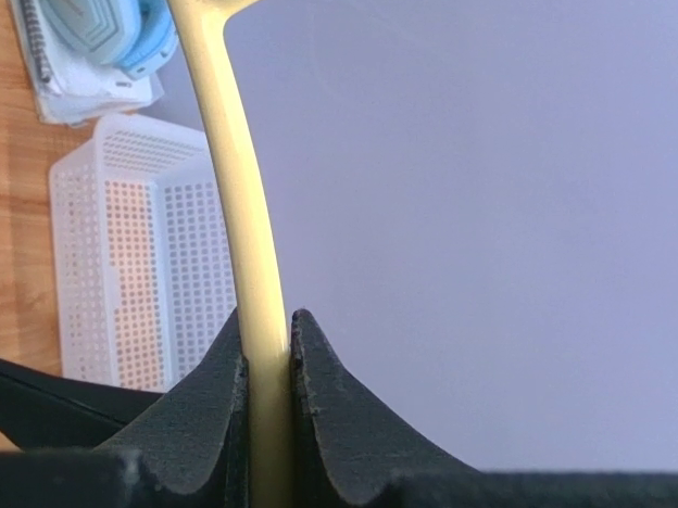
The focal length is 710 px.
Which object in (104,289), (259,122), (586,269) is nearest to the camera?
(104,289)

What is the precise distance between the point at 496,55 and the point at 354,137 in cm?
18.2

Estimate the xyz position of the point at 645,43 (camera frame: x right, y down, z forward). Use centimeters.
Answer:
(30.8, -21.2, 73.2)

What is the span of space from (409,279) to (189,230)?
0.952 ft

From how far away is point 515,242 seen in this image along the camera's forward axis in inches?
30.77

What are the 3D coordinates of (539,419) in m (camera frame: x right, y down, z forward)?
(0.212, 0.177, 0.777)

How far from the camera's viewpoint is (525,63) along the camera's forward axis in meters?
0.773

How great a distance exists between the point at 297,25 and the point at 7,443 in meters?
0.579

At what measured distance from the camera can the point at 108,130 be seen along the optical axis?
2.235 feet

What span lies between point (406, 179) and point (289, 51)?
0.224 meters

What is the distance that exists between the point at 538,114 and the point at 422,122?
12.6 cm

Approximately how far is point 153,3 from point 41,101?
0.177 m

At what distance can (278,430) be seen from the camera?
0.282ft

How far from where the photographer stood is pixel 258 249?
0.117m

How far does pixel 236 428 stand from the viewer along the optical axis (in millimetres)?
86

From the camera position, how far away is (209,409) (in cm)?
9.1

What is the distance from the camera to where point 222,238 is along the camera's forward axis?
0.895 m

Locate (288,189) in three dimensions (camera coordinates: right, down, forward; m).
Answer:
(-0.065, -0.081, 0.877)

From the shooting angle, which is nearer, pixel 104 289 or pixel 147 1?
pixel 104 289

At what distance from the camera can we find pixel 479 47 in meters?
0.790

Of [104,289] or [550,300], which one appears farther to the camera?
[550,300]

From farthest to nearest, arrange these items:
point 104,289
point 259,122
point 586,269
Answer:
point 259,122 > point 586,269 > point 104,289
